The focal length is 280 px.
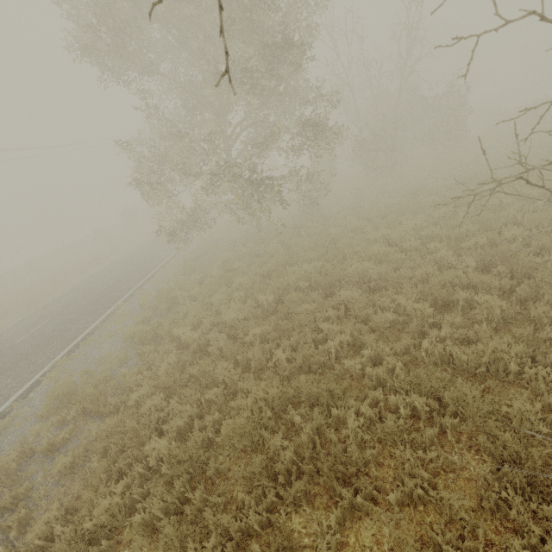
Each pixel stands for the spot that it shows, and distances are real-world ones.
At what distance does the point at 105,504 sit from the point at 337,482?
3.43 metres

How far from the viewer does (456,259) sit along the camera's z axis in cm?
714

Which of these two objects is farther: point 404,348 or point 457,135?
point 457,135

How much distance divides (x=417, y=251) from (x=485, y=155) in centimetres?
615

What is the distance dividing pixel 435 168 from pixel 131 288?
1930cm

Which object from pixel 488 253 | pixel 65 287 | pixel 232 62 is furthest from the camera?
pixel 65 287

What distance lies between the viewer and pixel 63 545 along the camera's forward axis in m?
3.49

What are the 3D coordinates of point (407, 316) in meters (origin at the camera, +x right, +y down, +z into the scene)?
(2.75, 0.84, 5.77)

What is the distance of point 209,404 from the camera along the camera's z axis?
18.3ft

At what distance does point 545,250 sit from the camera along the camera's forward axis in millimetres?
6645

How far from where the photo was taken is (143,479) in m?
4.53

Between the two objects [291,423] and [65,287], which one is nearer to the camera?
[291,423]

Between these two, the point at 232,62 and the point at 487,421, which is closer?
the point at 487,421

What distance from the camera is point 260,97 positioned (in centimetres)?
1115

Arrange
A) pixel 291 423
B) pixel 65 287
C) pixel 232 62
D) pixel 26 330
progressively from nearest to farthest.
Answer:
pixel 291 423
pixel 232 62
pixel 26 330
pixel 65 287

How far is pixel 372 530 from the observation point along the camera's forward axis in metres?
3.14

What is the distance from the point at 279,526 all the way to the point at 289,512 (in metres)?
0.19

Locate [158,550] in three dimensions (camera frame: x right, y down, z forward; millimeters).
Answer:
(-1555, 3627, 3645)

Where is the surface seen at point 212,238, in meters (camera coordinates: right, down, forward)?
(-4.22, -2.50, 18.38)

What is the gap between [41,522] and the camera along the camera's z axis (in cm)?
402
